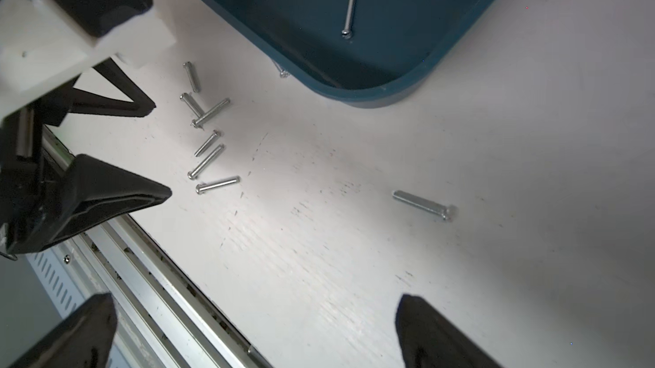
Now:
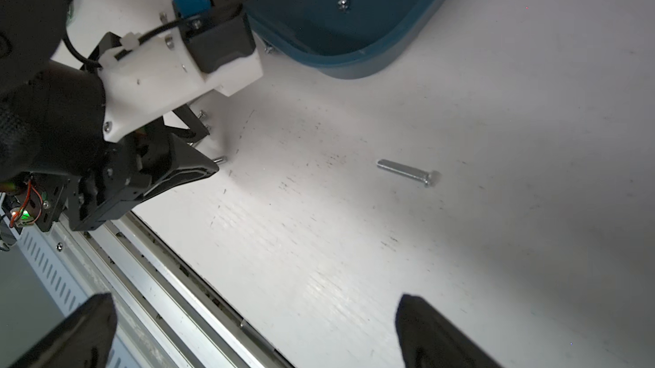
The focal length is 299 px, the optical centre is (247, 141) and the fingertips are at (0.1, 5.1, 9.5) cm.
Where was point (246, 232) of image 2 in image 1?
[256, 256]
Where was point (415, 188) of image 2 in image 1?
[432, 222]
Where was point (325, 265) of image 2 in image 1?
[338, 296]
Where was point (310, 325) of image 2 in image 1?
[320, 357]
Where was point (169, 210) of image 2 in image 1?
[178, 228]
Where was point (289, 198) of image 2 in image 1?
[302, 224]
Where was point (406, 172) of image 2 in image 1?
[423, 205]
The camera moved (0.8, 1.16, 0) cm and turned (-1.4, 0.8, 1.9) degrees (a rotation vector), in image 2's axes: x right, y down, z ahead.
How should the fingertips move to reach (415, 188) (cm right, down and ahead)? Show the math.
Match in image 1: (432, 222)
Lens distortion: small, but non-square pixels can throw off triangulation
Depth: about 19.8 cm
Right of the camera: about 11.1 cm
Down from the camera: about 2.9 cm
From the fingertips = (right, down, depth) - fingertips = (11.1, 2.9, 19.8) - (0.1, 5.1, 9.5) = (11.0, -2.2, 10.3) cm
Between the fingers? no
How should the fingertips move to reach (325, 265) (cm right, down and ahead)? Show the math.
Match in image 1: (338, 296)
Lens distortion: small, but non-square pixels can throw off triangulation
Depth: about 21.8 cm
Right of the camera: about 5.7 cm
Down from the camera: about 8.5 cm
From the fingertips = (right, down, depth) - fingertips = (5.7, 8.5, 21.8) - (0.1, 5.1, 9.5) = (5.6, 3.4, 12.3) cm
Between the fingers? no
